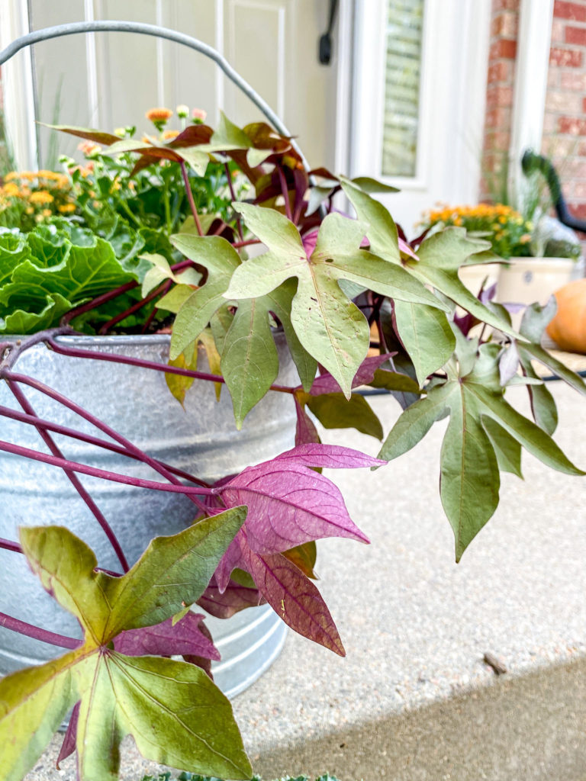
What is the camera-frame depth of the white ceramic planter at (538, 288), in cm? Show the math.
Opposite edges: (511, 318), (573, 261)
Physical span across the view: about 26.7 cm
Span in the image = sqrt((573 - 511)^2 + (318 - 261)^2) = 84 px
Focal length: about 610 px
Depth = focal length * physical span / span in the image = 610 * 26.7 / 84 = 193.9 cm
